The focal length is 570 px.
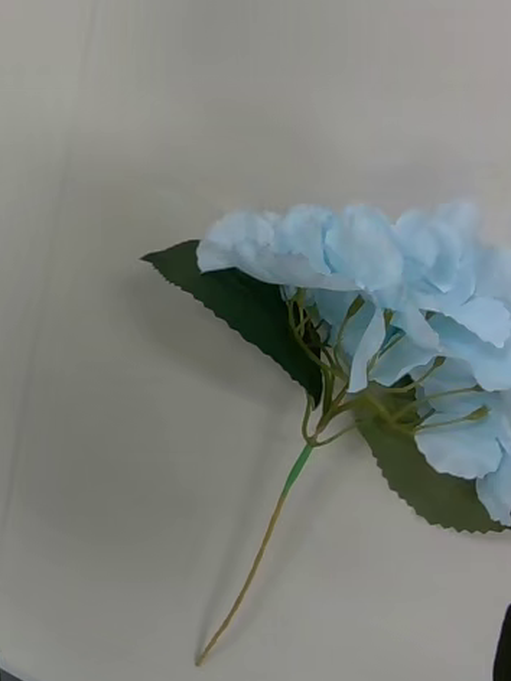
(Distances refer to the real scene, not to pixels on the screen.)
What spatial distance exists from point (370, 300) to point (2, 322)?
0.247 m

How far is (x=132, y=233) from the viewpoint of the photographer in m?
0.321

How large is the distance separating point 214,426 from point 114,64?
21.1 cm

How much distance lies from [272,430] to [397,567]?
0.318ft

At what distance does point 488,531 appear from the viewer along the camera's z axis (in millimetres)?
284

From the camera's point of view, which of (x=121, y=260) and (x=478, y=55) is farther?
(x=121, y=260)

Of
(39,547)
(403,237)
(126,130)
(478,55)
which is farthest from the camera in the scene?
(39,547)

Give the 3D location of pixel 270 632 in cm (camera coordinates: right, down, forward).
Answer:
(0.9, 16.9, 32.5)

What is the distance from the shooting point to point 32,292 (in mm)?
345

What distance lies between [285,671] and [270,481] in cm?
11.4

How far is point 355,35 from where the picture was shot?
0.905 feet

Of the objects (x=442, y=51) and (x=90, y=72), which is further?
(x=90, y=72)

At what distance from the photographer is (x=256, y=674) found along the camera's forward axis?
13.00 inches

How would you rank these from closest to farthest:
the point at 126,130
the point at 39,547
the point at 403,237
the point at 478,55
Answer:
the point at 403,237 < the point at 478,55 < the point at 126,130 < the point at 39,547

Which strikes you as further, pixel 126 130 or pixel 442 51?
pixel 126 130

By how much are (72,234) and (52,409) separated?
10.9 cm

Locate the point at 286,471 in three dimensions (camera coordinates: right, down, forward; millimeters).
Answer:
(17, 71, 311)

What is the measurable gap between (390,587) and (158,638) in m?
0.150

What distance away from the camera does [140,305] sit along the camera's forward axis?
1.066 feet

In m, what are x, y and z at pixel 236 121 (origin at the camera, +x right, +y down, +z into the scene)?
(-0.010, -0.115, 0.297)

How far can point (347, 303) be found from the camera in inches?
9.12

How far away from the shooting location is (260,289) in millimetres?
244

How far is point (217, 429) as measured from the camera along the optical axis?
320 mm
